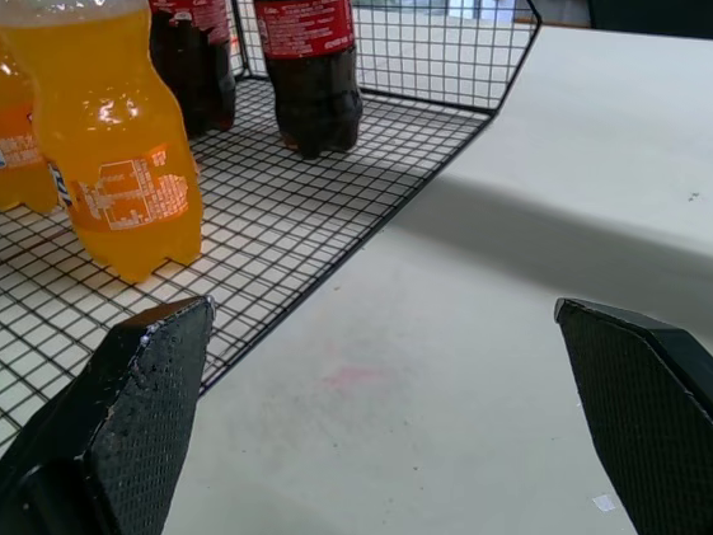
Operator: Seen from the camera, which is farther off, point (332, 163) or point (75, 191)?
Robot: point (332, 163)
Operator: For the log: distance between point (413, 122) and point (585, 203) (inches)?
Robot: 6.0 in
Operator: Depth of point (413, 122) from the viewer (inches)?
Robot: 15.0 in
